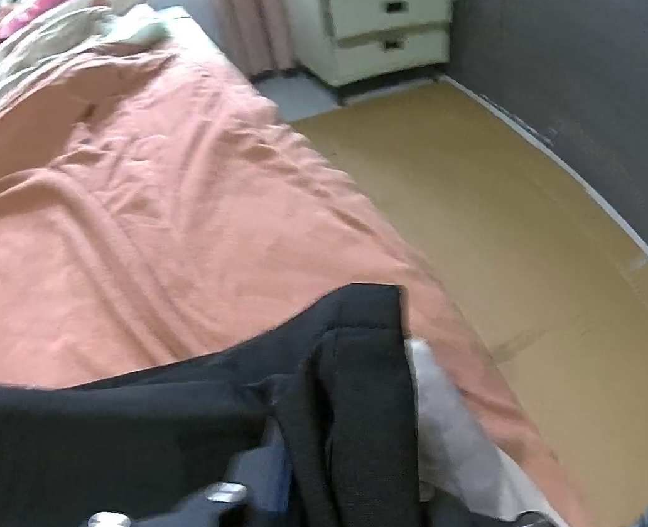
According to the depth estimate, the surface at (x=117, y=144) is 16.4 inches from the camera.
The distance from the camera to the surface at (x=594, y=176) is 32.6 inches.
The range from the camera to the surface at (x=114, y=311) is 10.4 inches.
